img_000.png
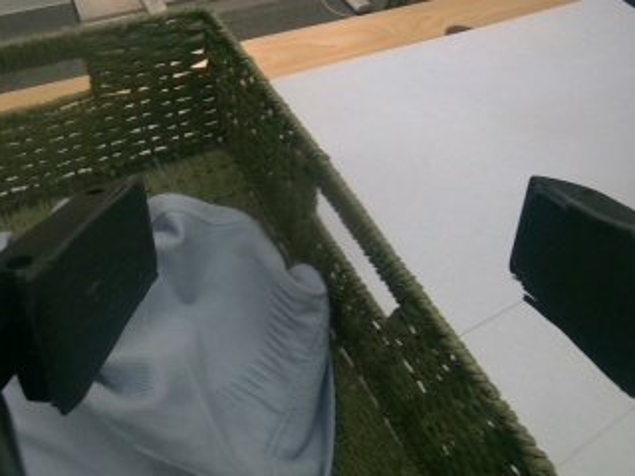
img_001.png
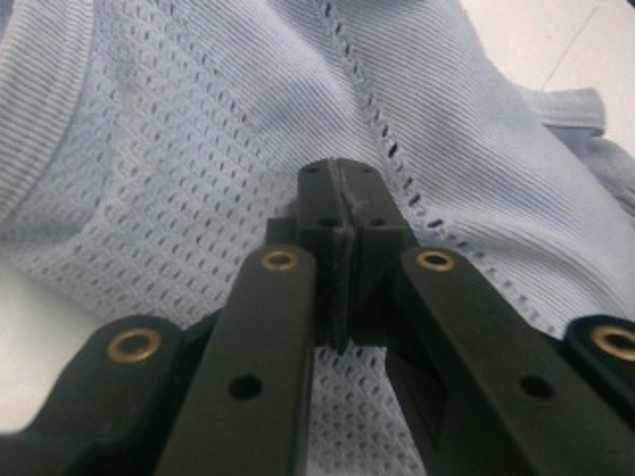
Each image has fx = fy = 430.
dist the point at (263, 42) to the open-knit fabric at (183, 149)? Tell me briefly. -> Around 37 mm.
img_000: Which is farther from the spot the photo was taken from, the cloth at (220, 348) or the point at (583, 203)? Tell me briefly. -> The cloth at (220, 348) is further away.
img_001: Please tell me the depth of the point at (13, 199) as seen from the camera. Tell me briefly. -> Somewhere near 84 mm.
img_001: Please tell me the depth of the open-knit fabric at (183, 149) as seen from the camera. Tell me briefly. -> It's 104 mm away.
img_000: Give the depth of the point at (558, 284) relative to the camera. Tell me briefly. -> About 85 mm.
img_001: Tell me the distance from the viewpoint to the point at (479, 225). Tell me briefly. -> That's 113 mm.
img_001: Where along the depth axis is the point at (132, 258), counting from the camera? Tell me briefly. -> 95 mm or so.
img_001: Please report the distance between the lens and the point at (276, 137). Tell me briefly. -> Looks like 114 mm.
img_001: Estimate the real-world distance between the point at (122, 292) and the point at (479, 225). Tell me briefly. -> Somewhere around 89 mm.
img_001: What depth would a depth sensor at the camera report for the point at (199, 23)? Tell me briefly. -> I'd estimate 110 mm.
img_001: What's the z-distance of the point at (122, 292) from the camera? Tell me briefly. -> About 94 mm.
